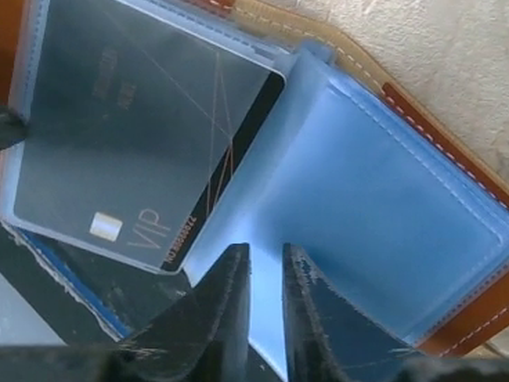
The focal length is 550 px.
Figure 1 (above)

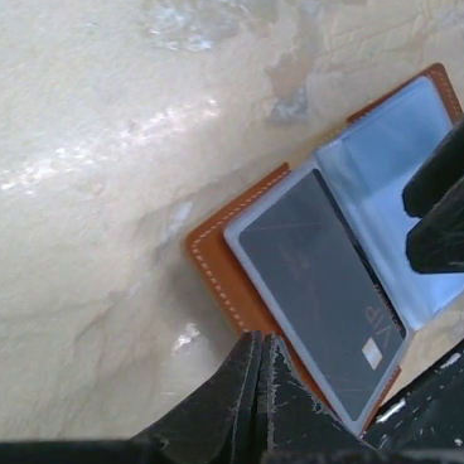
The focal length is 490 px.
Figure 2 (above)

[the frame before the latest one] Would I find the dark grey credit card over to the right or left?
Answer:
left
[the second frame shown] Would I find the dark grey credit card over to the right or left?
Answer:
right
